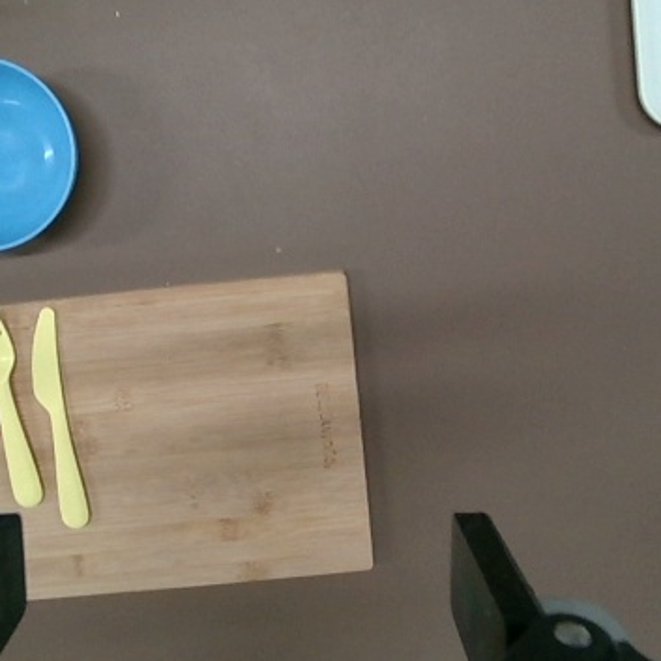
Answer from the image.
### How far must the jaws travel forward to reach the level of the cutting board near 210,392? [centimetres] Tell me briefly.
38.6 centimetres.

### side-to-side offset of the cutting board near 210,392 from fingertips
[centimetres] Tell me briefly.
For the cutting board near 210,392: 4.7 centimetres to the left.

